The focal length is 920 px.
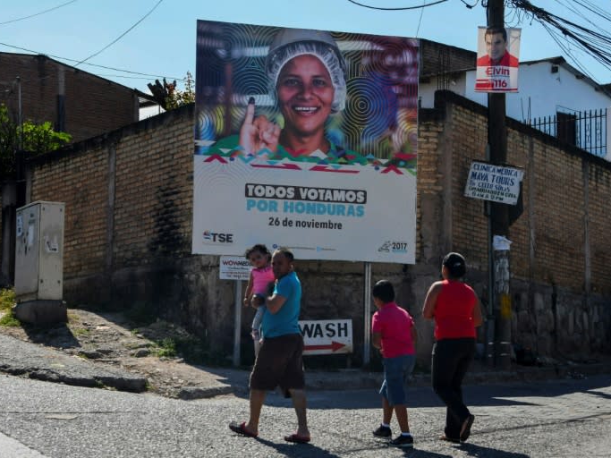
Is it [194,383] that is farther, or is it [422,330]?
[422,330]

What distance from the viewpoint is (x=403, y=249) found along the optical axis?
14.6 metres

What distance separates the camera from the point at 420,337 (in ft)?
49.0

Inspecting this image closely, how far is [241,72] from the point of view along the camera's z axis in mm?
14451

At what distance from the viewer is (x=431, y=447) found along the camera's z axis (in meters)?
8.06

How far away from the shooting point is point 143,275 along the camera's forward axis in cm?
1571

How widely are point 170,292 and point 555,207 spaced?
28.3 ft

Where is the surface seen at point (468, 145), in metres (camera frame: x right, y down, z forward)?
(2.88, -1.48, 16.28)

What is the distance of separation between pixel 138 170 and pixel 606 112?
55.5 ft

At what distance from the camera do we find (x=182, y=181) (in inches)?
594

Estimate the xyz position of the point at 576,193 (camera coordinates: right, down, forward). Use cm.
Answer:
(588, -77, 1993)

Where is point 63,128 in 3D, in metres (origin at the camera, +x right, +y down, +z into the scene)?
(-8.48, -3.52, 32.32)

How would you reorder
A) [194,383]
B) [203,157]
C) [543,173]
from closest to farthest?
1. [194,383]
2. [203,157]
3. [543,173]

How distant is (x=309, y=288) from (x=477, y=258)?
3.43m

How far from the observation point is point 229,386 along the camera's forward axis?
11.8 metres

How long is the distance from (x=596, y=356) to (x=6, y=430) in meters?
14.7

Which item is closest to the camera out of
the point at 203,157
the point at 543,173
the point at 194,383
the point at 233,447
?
the point at 233,447

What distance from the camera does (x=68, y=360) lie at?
11842 mm

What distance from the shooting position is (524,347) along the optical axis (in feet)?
55.8

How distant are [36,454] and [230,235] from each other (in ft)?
25.0

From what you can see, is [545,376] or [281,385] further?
[545,376]

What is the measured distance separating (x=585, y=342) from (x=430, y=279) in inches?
233

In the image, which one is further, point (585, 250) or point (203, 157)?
point (585, 250)
